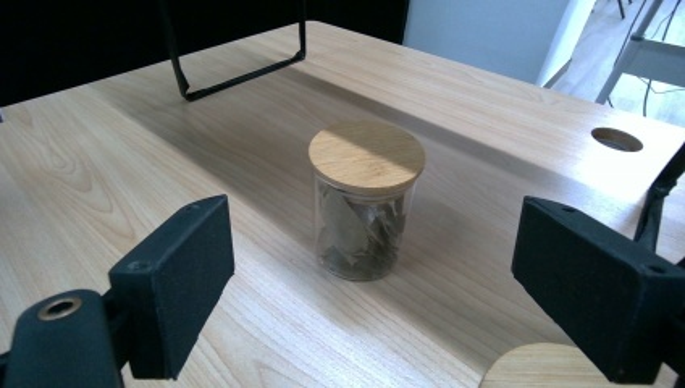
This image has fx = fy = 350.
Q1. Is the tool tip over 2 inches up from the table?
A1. yes

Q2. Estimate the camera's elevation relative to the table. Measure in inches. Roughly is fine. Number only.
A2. 8

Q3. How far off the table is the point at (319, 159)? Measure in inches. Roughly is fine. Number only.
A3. 3

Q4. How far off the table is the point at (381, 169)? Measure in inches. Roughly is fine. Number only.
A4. 3

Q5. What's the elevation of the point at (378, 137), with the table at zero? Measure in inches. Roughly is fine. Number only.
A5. 3

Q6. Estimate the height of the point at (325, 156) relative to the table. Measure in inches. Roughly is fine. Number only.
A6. 3

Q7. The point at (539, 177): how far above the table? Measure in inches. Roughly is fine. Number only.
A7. 0

